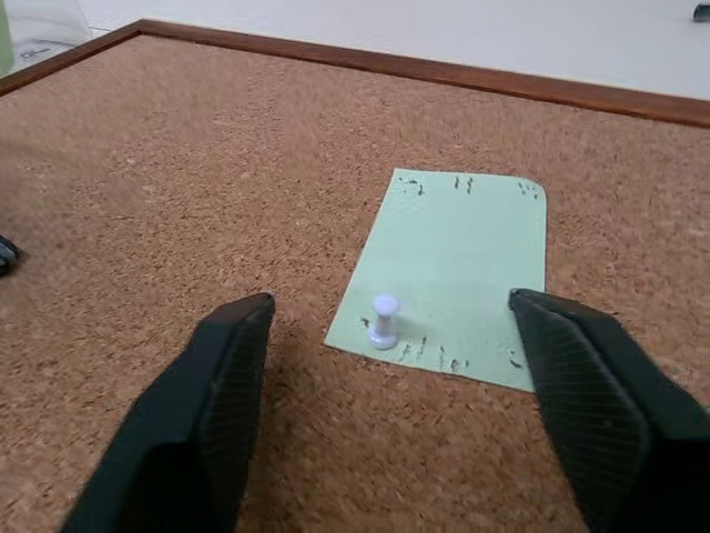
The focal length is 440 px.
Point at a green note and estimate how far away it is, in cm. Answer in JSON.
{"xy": [462, 273], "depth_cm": 11.8}
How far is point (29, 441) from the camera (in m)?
0.10
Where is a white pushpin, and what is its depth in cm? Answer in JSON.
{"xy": [385, 322], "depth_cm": 10.1}
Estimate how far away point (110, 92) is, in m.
0.22
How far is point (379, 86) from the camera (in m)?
0.20
